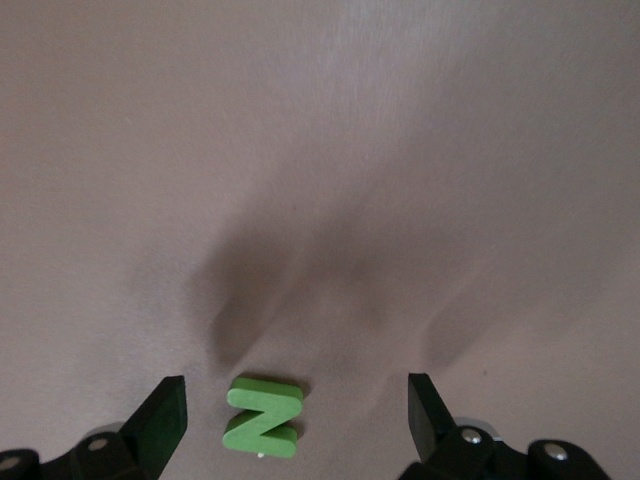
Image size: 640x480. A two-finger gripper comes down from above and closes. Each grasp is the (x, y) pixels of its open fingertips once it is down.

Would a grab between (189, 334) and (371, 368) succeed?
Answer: No

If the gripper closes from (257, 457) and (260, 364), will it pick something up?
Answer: Yes

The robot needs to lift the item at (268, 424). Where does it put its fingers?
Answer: [[204, 403], [325, 422]]

